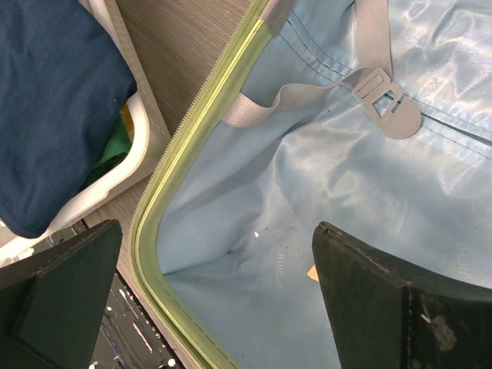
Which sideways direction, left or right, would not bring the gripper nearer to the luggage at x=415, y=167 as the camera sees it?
left
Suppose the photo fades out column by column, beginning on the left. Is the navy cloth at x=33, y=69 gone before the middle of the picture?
yes
